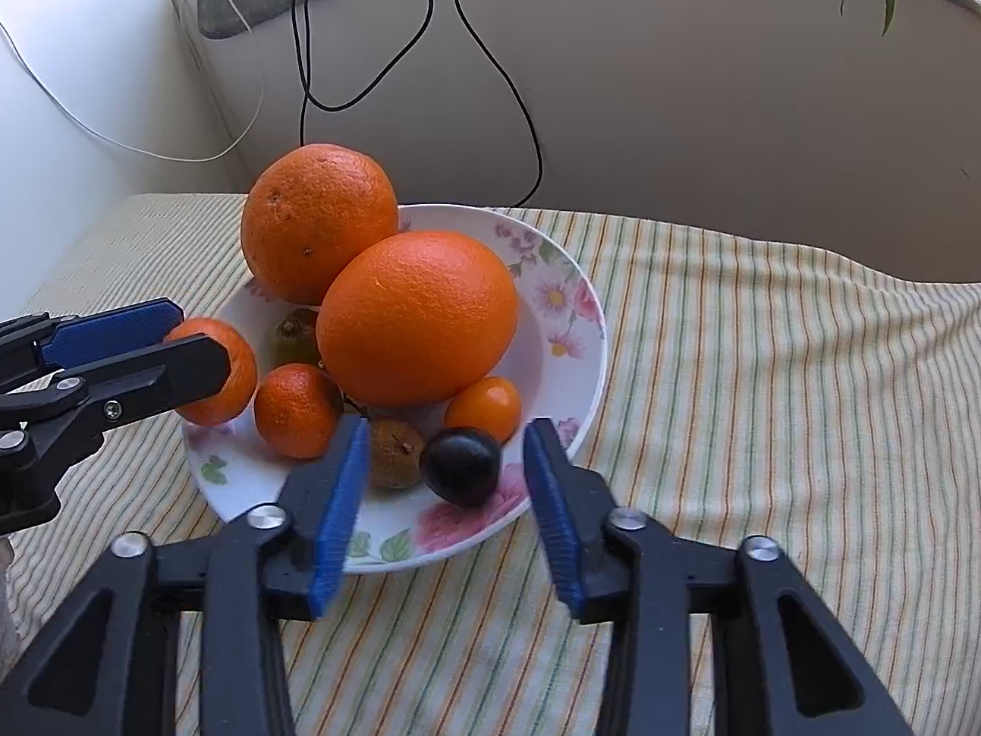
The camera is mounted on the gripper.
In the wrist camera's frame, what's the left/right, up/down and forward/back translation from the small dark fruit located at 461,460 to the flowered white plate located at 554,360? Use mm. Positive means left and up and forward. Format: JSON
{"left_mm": -36, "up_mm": 23, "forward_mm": 41}
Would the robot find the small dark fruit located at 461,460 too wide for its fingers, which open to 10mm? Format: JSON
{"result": true}
